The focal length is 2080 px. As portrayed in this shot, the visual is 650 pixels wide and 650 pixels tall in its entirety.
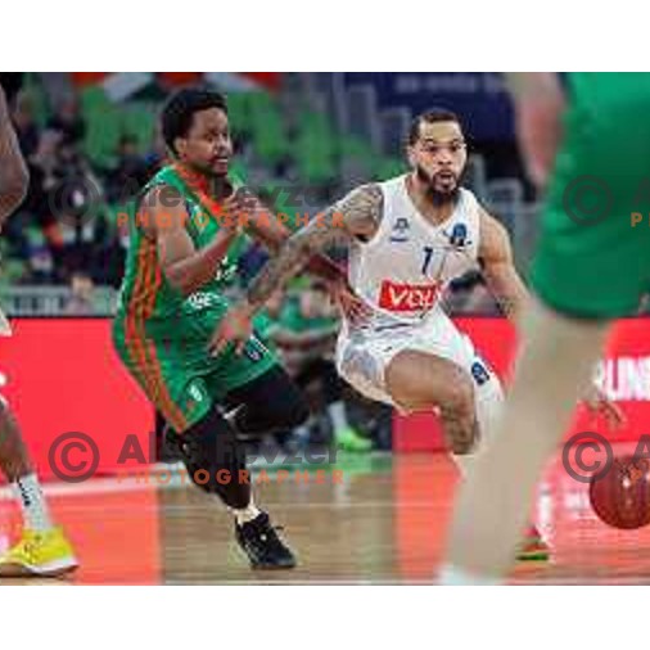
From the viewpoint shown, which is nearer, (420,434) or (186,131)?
(186,131)

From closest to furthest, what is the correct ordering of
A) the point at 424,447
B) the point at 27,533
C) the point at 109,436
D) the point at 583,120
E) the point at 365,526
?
the point at 583,120 → the point at 27,533 → the point at 365,526 → the point at 109,436 → the point at 424,447

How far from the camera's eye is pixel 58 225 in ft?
56.4

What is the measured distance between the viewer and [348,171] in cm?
2061

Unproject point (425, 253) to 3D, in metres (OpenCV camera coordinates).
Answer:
(0.42, -0.29, 8.57)

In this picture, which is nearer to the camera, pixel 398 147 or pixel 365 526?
pixel 365 526

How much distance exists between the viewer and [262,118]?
20566mm

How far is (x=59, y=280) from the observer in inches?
647

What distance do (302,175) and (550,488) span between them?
832 centimetres

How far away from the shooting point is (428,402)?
840 centimetres

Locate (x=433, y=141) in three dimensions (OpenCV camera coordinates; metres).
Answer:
(0.44, -0.74, 8.44)

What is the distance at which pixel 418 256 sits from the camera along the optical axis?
858 cm

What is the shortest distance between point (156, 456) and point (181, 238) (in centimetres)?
691

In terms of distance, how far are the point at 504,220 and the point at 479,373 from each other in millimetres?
9828

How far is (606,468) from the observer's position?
28.0 ft

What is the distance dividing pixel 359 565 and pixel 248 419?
0.75 m

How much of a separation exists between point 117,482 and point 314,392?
260 centimetres

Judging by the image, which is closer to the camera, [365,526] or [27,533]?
[27,533]

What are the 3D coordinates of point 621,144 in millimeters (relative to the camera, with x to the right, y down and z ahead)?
(525, -320, 3686)

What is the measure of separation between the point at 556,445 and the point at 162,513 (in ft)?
26.0

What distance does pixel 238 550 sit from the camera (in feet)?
30.5

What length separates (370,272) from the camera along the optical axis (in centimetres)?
866

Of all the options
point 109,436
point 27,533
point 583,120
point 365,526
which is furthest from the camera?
point 109,436
